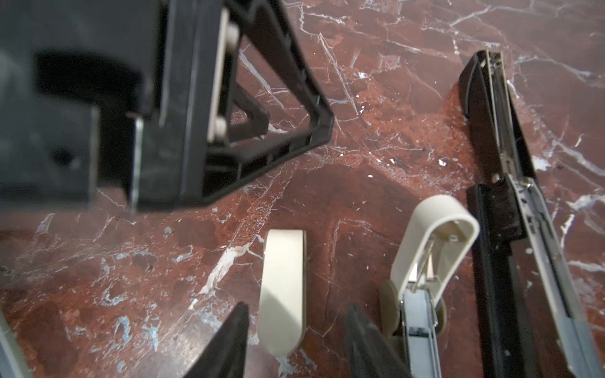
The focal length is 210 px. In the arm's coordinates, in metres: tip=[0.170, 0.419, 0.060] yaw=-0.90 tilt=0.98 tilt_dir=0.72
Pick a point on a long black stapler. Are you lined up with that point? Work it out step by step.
Long black stapler: pixel (503, 209)
Going straight down, the gripper lands at: (292, 312)
Offset right in the image ≈ 0.139 m
Offset up in the image ≈ 0.056 m
Image right, in the arm's axes = (cos(yaw), sin(yaw)) = (cos(-0.90), sin(-0.90)) = (0.622, -0.783)
Image up, in the arm's axes = (-sin(yaw), cos(yaw)) = (0.783, 0.622)
Move = offset right × image right + offset up × image up = 0.139 × (0.622, -0.783) + 0.056 × (0.783, 0.622) = (0.130, -0.074) m
Goal = tip + move = (0.170, 0.419) + (0.130, -0.074) = (0.300, 0.345) m
Distance to move = √(0.130² + (-0.074)²) = 0.150 m
Lined up (within 0.02 m)? 0.150 ≥ 0.02, so no
